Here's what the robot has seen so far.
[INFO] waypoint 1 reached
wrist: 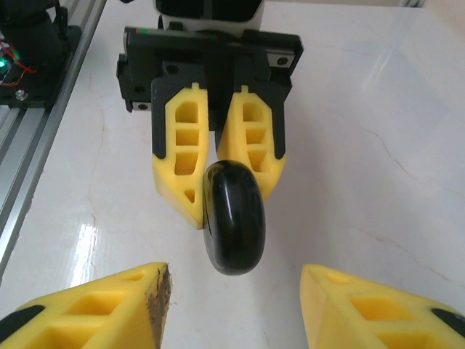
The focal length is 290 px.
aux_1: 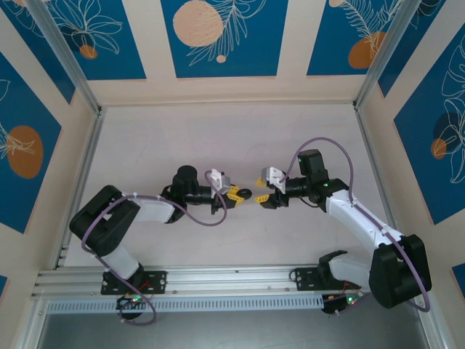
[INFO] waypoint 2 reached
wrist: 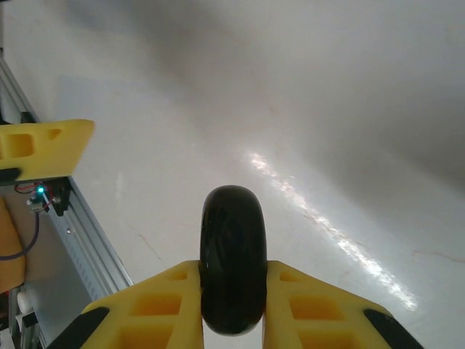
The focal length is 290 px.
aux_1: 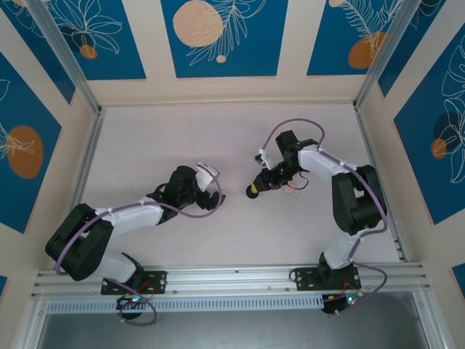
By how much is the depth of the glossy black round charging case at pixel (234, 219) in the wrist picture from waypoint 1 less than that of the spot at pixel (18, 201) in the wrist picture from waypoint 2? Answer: 528 millimetres
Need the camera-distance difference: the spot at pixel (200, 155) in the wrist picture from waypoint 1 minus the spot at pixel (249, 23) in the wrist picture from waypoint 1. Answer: -22 millimetres
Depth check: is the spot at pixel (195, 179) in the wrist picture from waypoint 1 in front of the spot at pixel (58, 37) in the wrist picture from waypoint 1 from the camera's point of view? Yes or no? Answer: yes
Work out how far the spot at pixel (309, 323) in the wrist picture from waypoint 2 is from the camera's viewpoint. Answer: 57 millimetres
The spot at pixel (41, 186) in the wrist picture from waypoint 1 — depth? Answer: 294 millimetres
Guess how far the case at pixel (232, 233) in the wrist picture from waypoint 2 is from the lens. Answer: 83 millimetres
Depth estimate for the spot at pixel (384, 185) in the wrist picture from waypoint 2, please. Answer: 130 millimetres
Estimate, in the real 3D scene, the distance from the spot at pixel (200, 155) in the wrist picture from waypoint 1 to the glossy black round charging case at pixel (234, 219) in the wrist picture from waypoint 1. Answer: 38 millimetres
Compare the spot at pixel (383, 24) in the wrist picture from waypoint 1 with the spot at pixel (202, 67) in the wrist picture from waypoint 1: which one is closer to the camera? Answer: the spot at pixel (202, 67) in the wrist picture from waypoint 1
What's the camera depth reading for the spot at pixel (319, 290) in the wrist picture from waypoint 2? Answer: 71 millimetres
